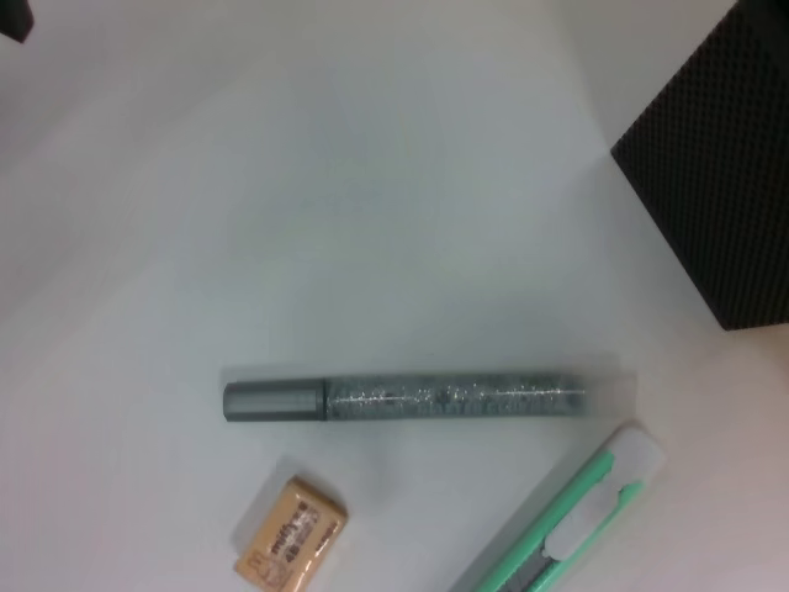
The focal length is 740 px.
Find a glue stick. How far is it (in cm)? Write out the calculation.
Location: (421, 398)
Endpoints: (223, 399), (633, 390)
Span in the image = sqrt((633 - 223)^2 + (399 - 390)^2) = 410 px
Actual span: about 13.2 cm
Depth = focal length * actual span / span in the image = 740 * 13.2 / 410 = 23.8 cm
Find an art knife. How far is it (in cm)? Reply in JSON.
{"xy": [567, 526], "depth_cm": 23.0}
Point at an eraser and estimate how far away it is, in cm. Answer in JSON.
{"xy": [294, 549], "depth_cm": 23.2}
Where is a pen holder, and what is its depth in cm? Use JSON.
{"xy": [720, 173], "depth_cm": 19.5}
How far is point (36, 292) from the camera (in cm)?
25.2
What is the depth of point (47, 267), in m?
0.253
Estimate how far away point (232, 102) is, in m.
0.258
